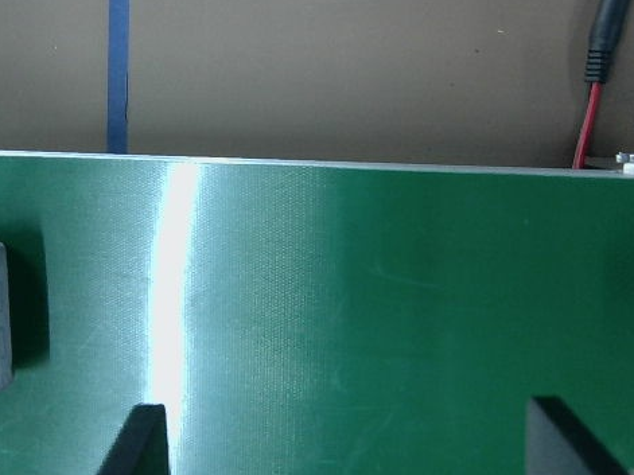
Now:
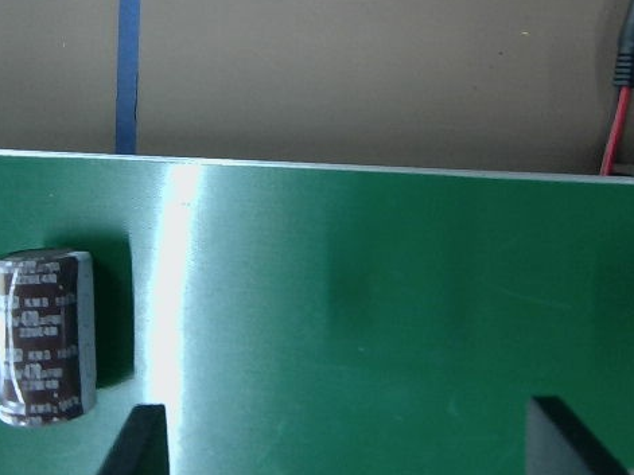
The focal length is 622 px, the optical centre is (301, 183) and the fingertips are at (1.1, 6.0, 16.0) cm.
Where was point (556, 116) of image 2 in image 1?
[530, 111]
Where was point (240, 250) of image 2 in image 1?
[230, 247]
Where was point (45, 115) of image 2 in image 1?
[37, 115]
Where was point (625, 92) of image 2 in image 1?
[596, 87]
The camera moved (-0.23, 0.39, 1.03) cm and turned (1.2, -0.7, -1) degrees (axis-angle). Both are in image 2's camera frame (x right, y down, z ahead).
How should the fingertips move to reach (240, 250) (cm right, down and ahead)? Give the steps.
Same point in image 1: (230, 247)
Lens distortion: small
Without the rotation = (230, 247) rotated by (-1.2, 0.7, 1) degrees = (236, 259)
Disparity in y = 259 − 250 = 9 px, too small to triangulate
Estimated depth ≈ 21.1 cm
Right of the camera = (x − centre x) × depth ÷ focal length = (240 − 301) × 21.1 ÷ 622 = -2.1 cm
Down from the camera = (y − centre y) × depth ÷ focal length = (250 − 183) × 21.1 ÷ 622 = 2.3 cm
Offset = (right, down, depth) − fingertips = (-2.1, 2.3, 21.1) − (1.1, 6.0, 16.0) = (-3.2, -3.7, 5.1) cm
Between the fingers? no
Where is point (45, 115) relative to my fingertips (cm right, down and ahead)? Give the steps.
Same point in image 1: (37, 115)
Lens distortion: small
Without the rotation = (37, 115) rotated by (-1.2, 0.7, 1) degrees = (48, 124)
Disparity in y = 124 − 115 = 9 px, too small to triangulate
Estimated depth ≈ 29.3 cm
Right of the camera = (x − centre x) × depth ÷ focal length = (45 − 301) × 29.3 ÷ 622 = -12.1 cm
Down from the camera = (y − centre y) × depth ÷ focal length = (115 − 183) × 29.3 ÷ 622 = -3.2 cm
Offset = (right, down, depth) − fingertips = (-12.1, -3.2, 29.3) − (1.1, 6.0, 16.0) = (-13.2, -9.2, 13.3) cm
Between the fingers? no
